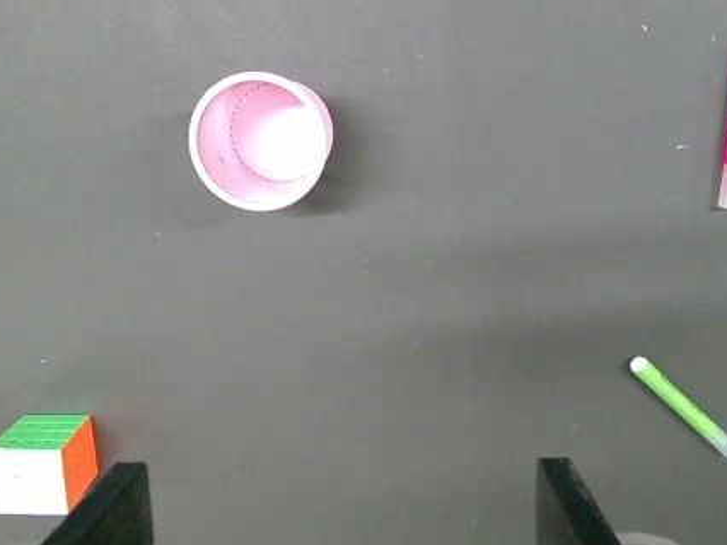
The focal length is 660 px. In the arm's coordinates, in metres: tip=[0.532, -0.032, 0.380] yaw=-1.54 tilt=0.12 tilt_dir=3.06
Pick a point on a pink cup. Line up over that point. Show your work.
Pink cup: pixel (260, 139)
Spot straight below the gripper: (381, 230)
Gap right in the picture ≈ -0.095 m
Gap up in the picture ≈ 0.075 m
Picture right, in the arm's axes = (cos(yaw), sin(yaw)) = (cos(-1.54), sin(-1.54)) = (0.031, -1.000)
Picture up, in the arm's axes = (-sin(yaw), cos(yaw)) = (1.000, 0.031)
Move = gap right * picture right + gap up * picture up = -0.095 * (0.031, -1.000) + 0.075 * (1.000, 0.031) = (0.072, 0.097) m
Target = tip + move = (0.532, -0.032) + (0.072, 0.097) = (0.604, 0.065) m
Distance to move = sqrt(0.072^2 + 0.097^2) = 0.121 m
Lined up to begin with (within 0.02 m)? 0.121 >= 0.02, so no
